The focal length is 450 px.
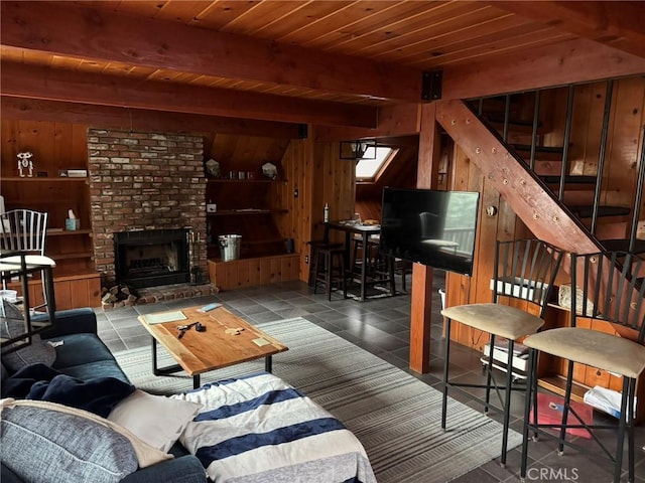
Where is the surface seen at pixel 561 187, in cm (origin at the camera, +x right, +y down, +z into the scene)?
(143, -32, 270)

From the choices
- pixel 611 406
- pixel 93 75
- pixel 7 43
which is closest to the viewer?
pixel 7 43

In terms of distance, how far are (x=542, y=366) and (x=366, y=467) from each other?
6.90 ft

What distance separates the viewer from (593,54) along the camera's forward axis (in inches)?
94.8

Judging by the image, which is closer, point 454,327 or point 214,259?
point 454,327

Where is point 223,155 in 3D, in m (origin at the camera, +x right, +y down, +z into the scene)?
(-1.45, -1.26, 6.60)

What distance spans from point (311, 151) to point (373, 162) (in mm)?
1960

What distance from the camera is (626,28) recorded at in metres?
1.68

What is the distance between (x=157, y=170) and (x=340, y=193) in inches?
100

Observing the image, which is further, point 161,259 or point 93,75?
point 161,259

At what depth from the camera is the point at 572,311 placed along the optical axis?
257cm

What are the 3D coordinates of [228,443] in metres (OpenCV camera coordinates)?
(-0.39, 0.83, 1.86)

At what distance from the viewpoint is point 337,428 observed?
6.68 feet

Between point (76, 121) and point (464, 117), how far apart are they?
13.4 feet

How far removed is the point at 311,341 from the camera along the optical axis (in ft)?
14.0

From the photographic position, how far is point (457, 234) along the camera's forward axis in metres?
3.05

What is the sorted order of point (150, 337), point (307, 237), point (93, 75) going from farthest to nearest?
1. point (307, 237)
2. point (150, 337)
3. point (93, 75)

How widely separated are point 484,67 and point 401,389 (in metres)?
2.31

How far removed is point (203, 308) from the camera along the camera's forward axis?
3.81 meters

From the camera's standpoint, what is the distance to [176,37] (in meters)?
2.32

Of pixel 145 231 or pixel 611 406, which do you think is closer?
pixel 611 406

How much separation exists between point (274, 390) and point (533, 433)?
1.63m

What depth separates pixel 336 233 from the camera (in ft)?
22.2
